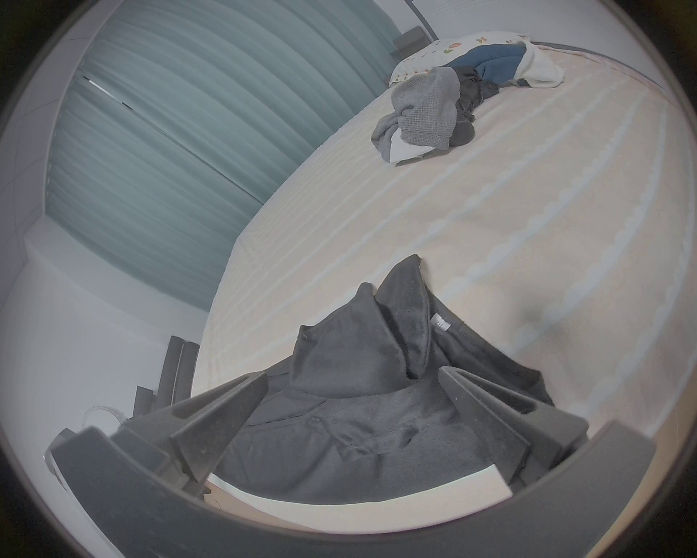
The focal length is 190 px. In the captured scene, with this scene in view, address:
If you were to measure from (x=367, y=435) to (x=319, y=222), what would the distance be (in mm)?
412

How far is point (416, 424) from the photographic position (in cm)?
12.7

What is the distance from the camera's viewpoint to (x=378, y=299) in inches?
8.24

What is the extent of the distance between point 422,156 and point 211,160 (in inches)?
59.82

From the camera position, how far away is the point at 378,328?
0.625ft

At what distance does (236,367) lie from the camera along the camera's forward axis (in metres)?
0.402

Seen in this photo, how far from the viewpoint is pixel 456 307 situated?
16.5cm

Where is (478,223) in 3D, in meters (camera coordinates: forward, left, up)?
(0.181, -0.146, 0.063)

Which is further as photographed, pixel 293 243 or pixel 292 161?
pixel 292 161

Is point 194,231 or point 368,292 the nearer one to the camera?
point 368,292

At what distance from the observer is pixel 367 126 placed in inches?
23.42

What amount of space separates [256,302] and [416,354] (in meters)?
0.449

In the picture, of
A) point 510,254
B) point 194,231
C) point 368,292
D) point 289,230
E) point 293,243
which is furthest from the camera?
point 194,231

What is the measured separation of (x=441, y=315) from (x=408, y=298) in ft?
0.122

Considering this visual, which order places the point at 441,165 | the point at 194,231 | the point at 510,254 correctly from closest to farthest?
1. the point at 510,254
2. the point at 441,165
3. the point at 194,231

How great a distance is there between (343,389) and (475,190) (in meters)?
0.286

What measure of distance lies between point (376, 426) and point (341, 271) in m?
0.217

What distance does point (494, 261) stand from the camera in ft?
0.509

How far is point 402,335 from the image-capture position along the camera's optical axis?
0.172 metres

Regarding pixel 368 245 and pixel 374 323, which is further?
pixel 368 245

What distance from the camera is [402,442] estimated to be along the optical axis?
12.6 cm

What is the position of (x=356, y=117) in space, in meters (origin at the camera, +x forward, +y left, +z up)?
(0.841, -0.043, 0.900)

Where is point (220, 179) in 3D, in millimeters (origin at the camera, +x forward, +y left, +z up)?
(1164, 985, 768)
